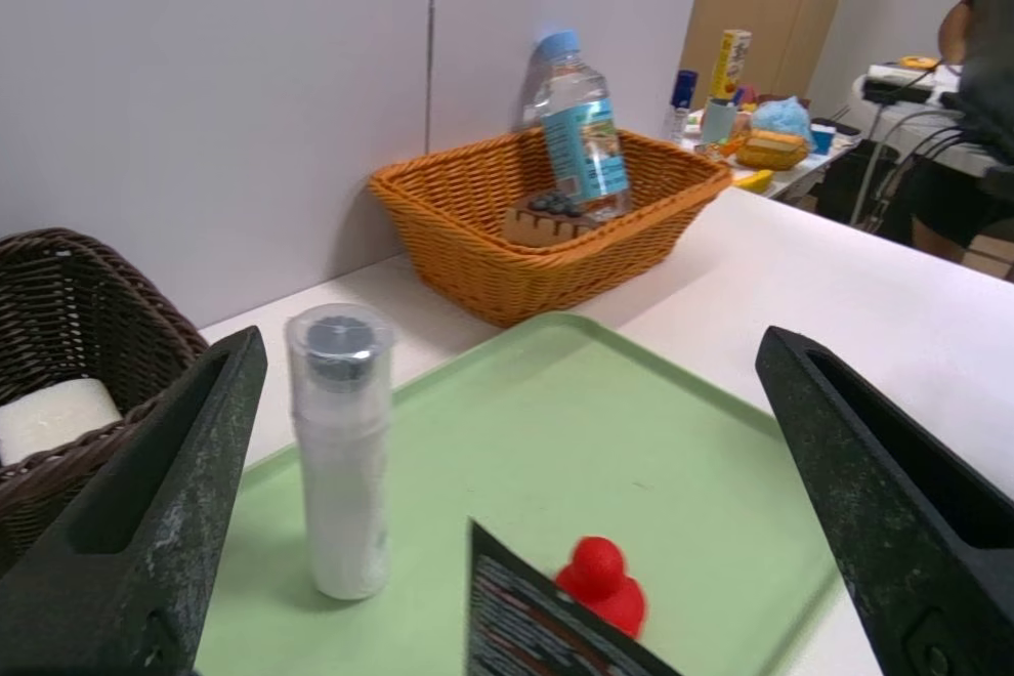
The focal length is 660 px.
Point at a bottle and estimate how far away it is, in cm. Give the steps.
Location: (574, 106)
Endpoints: (545, 134), (612, 119)
Span in the image = sqrt((612 - 545)**2 + (134 - 119)**2) = 69 px
Real span ~ 5.8 cm
Depth = focal length * real span / span in the image = 660 * 5.8 / 69 = 55.5 cm
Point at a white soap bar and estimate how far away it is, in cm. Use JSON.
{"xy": [41, 421], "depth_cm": 35.8}
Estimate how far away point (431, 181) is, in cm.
57.0
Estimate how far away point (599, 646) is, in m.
0.18
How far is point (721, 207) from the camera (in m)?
0.71
